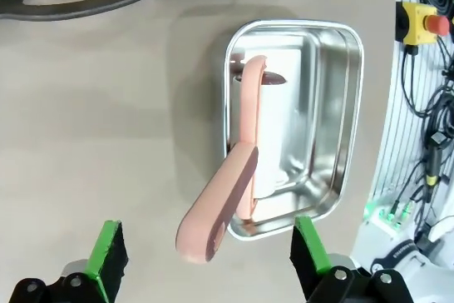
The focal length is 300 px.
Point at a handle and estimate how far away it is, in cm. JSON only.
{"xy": [203, 226], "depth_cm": 13.9}
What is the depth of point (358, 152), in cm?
34.3
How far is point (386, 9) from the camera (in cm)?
27.7
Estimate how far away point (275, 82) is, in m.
0.220
